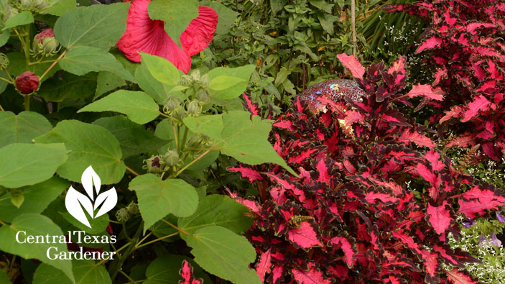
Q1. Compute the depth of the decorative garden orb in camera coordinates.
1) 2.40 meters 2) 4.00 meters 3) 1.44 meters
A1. 1

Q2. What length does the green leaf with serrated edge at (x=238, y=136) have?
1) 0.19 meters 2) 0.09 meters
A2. 1

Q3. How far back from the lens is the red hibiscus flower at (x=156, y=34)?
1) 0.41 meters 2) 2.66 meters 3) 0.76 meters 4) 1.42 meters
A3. 4

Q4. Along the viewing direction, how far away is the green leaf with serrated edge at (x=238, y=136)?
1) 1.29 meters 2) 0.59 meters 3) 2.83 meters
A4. 1

